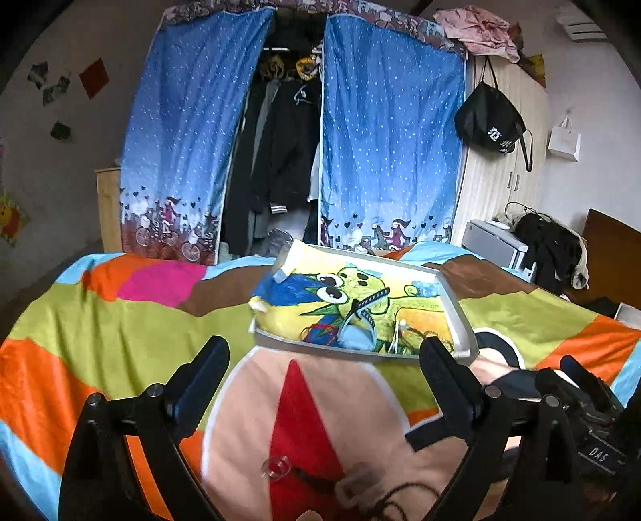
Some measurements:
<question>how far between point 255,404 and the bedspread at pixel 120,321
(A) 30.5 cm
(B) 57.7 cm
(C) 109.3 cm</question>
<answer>(A) 30.5 cm</answer>
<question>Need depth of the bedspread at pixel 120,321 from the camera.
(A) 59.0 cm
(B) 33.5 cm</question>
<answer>(B) 33.5 cm</answer>
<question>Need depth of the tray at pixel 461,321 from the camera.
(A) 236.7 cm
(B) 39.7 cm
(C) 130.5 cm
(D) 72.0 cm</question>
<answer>(B) 39.7 cm</answer>
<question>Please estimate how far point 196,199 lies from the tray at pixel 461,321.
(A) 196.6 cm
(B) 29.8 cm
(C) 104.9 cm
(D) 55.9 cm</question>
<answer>(C) 104.9 cm</answer>
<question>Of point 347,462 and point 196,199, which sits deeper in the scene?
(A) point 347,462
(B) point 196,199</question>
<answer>(B) point 196,199</answer>
